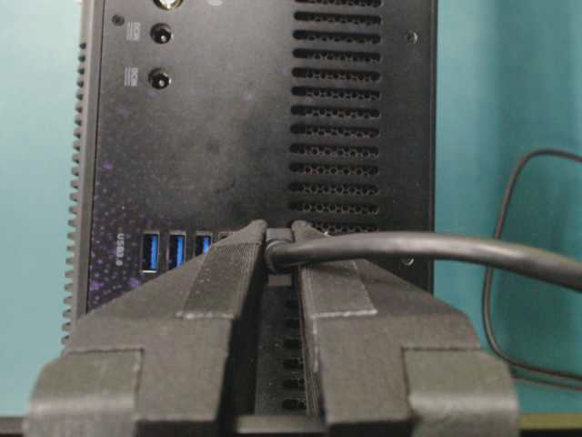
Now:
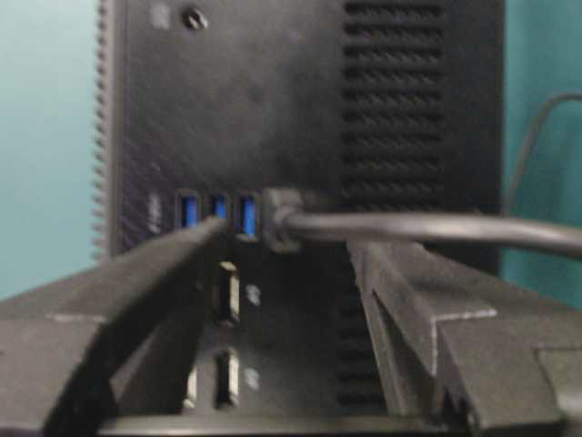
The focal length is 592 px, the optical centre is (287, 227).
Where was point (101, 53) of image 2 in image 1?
[80, 107]
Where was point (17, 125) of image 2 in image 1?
[19, 171]
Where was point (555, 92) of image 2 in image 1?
[525, 150]
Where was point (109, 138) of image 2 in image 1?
[80, 182]
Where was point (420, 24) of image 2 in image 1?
[359, 87]
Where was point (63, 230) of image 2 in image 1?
[55, 271]
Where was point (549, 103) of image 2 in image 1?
[519, 160]
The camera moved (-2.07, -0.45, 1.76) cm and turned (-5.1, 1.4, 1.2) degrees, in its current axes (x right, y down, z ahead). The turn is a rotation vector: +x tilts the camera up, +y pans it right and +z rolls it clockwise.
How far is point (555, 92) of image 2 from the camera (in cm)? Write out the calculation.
Same point in image 1: (525, 150)
Lens distortion: small
Corrected for the turn = (525, 150) rotated by (5.1, -1.4, -1.2) degrees = (510, 92)
Shift in x = 510 − 555 = -45 px
Pixels from centre = 510 − 287 = 223 px
Depth = (focal length × move right − pixels from centre × move ahead) ÷ shift = (592 × (-2.07) − 223 × 1.76) ÷ (-45) = (-1225.44 − 392.48) ÷ (-45) = -1617.92 ÷ (-45) = 36.0 cm
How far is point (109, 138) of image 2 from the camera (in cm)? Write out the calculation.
Same point in image 1: (80, 182)
Lens distortion: small
Corrected for the turn = (80, 182) rotated by (5.1, -1.4, -1.2) degrees = (60, 132)
Shift in x = 60 − 109 = -49 px
Pixels from centre = 60 − 287 = -227 px
Depth = (focal length × move right − pixels from centre × move ahead) ÷ shift = (592 × (-2.07) − (-227) × 1.76) ÷ (-49) = (-1225.44 − (-399.52)) ÷ (-49) = -825.92 ÷ (-49) = 16.9 cm
